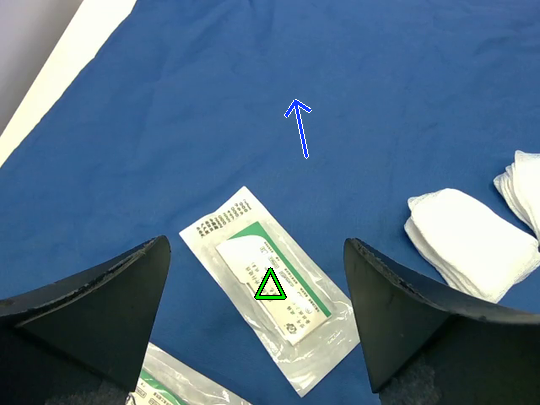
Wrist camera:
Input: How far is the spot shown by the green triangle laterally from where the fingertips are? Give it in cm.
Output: It comes to 0.6 cm to the right.
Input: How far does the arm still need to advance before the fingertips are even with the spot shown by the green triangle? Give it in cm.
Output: Looks like 1.5 cm.
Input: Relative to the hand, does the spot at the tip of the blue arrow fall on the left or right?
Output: The answer is right.
